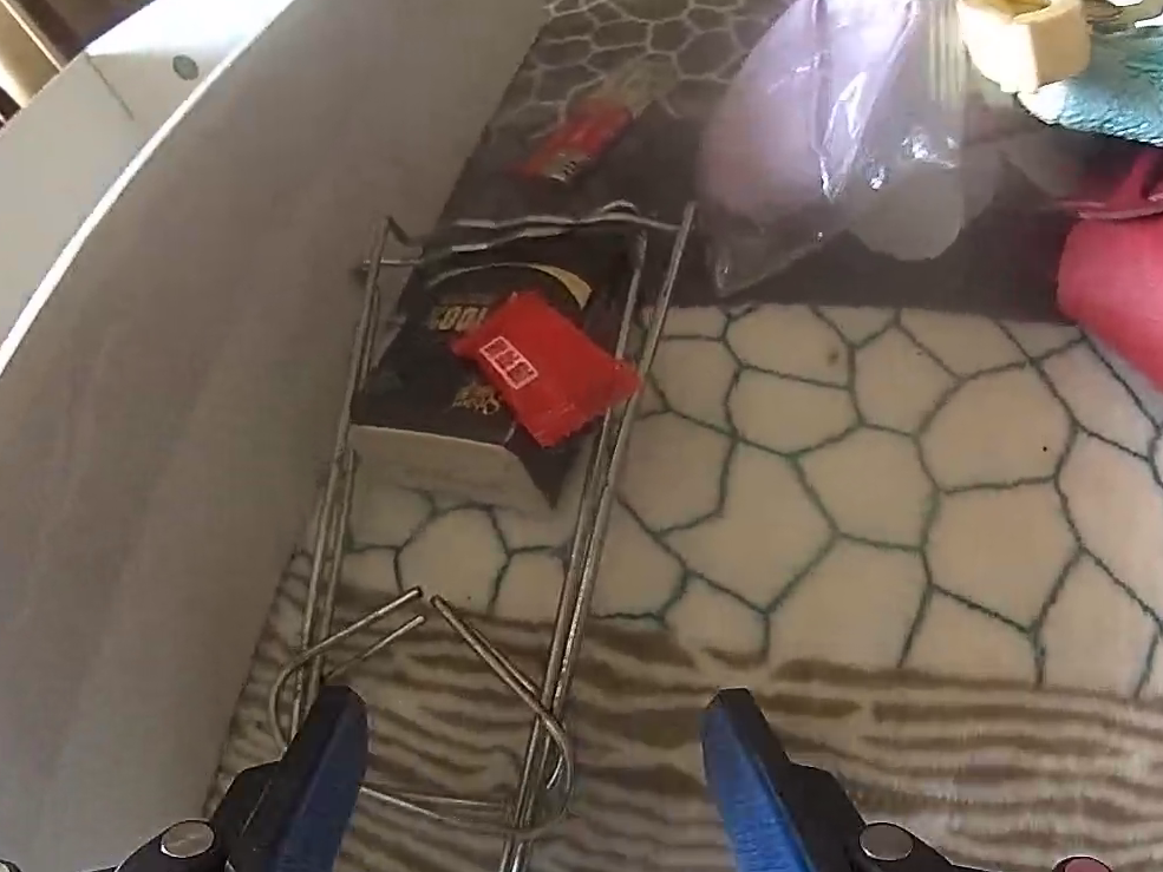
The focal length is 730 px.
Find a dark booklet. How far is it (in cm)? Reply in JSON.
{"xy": [477, 384], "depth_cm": 16.2}
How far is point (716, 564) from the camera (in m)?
0.151
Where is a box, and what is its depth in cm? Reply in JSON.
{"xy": [135, 384], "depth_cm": 13.9}
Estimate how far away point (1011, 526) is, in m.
0.129
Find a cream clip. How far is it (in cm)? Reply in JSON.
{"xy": [1020, 30], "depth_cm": 7.5}
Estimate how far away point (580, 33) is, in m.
0.296
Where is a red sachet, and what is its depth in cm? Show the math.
Location: (548, 372)
Edge pixels: (502, 403), (585, 330)
Apparent size = √((585 − 502)² + (403 − 330)²) = 111 px
Actual size ≈ 2.4 cm
Distance from the camera = focal length × actual size ÷ apparent size = 730 × 2.4 ÷ 111 = 15.8 cm
